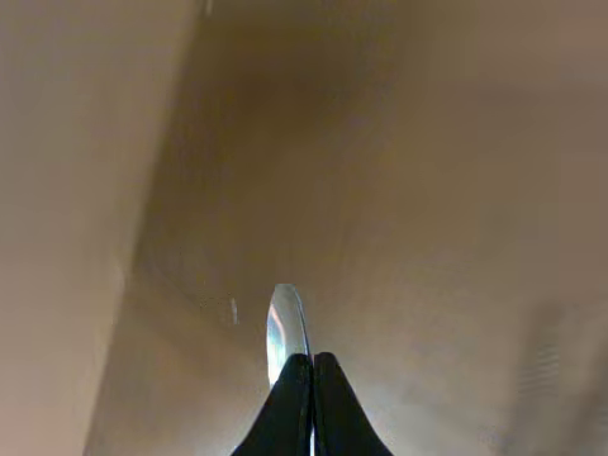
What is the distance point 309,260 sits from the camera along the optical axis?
0.357 metres

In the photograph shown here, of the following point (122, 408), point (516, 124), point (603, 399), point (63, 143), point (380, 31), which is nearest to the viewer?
point (603, 399)

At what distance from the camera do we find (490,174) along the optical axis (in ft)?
0.885

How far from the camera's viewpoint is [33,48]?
1.361 feet

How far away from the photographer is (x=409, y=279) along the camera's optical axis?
0.297 metres

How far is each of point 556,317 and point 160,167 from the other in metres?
0.457

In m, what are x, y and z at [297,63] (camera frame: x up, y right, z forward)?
(0.158, -0.007, 0.397)

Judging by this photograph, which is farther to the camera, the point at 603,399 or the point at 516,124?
the point at 516,124

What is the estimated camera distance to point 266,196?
39.9cm

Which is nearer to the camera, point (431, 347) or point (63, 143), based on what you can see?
point (431, 347)

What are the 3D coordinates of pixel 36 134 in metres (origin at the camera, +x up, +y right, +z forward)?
(0.097, -0.279, 0.433)

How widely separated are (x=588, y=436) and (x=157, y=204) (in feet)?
1.556

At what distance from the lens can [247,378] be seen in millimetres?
384

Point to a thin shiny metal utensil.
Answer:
(288, 322)

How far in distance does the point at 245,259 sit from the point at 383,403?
0.613ft

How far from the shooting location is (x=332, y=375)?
7.9 cm

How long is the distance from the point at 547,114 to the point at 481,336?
147 mm

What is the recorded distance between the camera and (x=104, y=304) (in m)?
0.527
